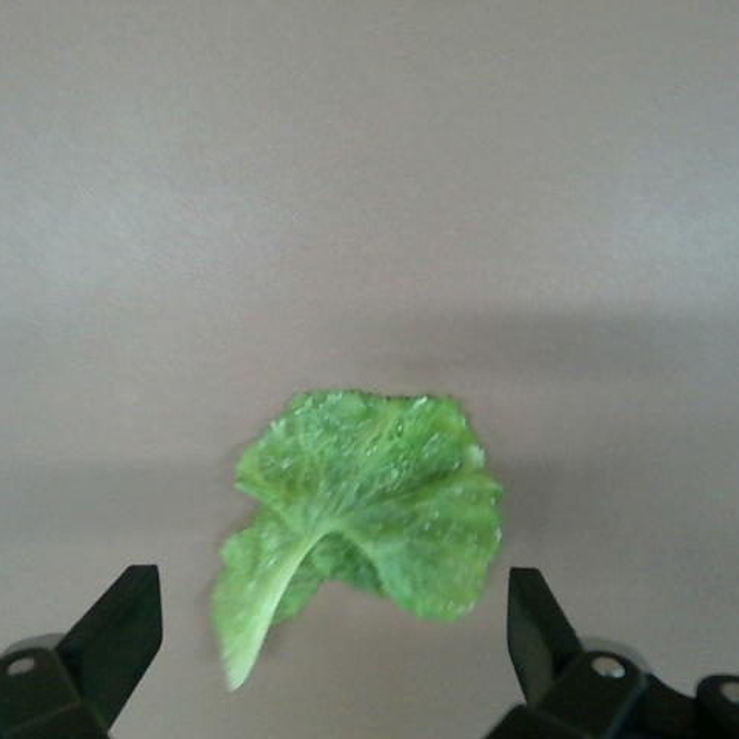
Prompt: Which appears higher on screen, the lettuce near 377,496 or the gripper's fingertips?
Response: The lettuce near 377,496 is higher in the picture.

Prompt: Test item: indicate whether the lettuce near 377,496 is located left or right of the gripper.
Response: My answer: right.

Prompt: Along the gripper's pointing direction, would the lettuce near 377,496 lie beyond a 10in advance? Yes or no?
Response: No

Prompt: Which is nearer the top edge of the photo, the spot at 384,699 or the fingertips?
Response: The fingertips are closer to the top edge than the spot at 384,699.

